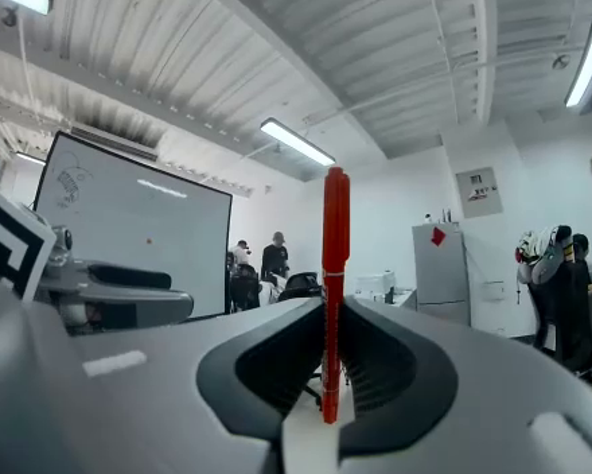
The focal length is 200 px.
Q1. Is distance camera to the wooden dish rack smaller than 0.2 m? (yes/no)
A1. not visible

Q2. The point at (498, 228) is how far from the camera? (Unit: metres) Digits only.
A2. 1.59

